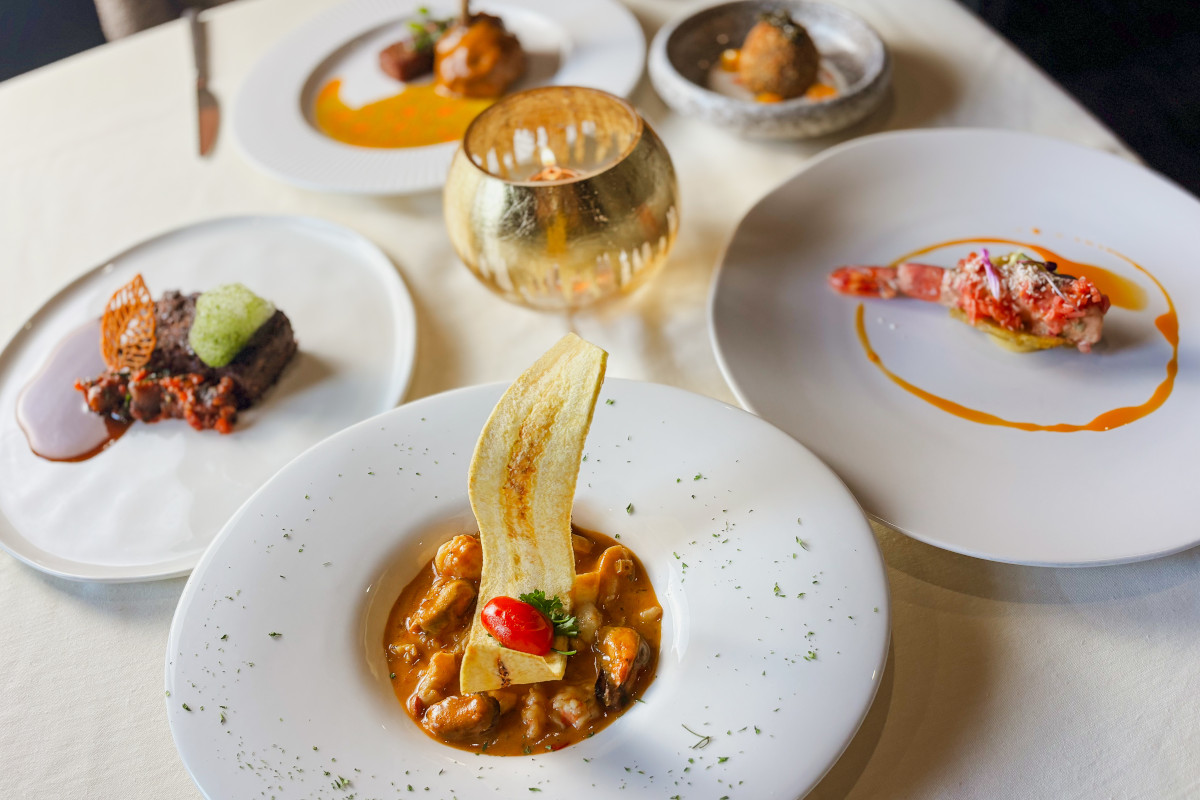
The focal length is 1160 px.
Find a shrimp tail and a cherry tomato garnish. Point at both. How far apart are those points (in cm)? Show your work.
Shrimp tail: pixel (889, 281), depth ≈ 59.4 cm
Cherry tomato garnish: pixel (518, 625), depth ≈ 43.5 cm
Gap in the image plane ≈ 23.0 cm
Depth gap = 59.4 − 43.5 = 15.9 cm
Distance = √(gap in the image plane² + depth gap²) = √(23.0² + 15.9²) = 28.0 cm
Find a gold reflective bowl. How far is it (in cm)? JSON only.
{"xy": [560, 197], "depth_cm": 53.4}
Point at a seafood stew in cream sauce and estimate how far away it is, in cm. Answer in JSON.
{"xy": [539, 704], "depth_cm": 43.7}
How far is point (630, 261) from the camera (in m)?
0.573
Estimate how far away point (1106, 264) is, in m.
0.593
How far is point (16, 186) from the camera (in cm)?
77.2
